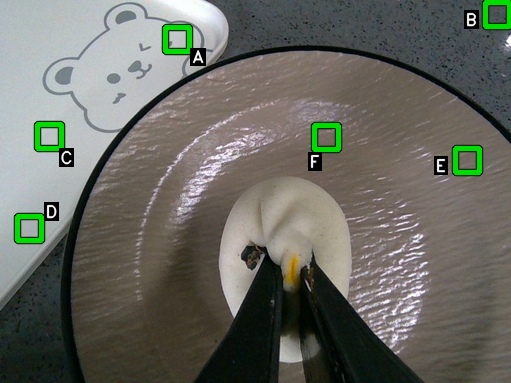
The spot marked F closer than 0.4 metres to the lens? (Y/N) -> Y
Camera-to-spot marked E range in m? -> 0.155 metres
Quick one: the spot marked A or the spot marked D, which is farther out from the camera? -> The spot marked A
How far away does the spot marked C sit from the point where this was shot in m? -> 0.218 metres
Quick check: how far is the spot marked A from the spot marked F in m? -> 0.152 metres
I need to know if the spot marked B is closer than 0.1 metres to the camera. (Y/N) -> N
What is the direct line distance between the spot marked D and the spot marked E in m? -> 0.245 metres
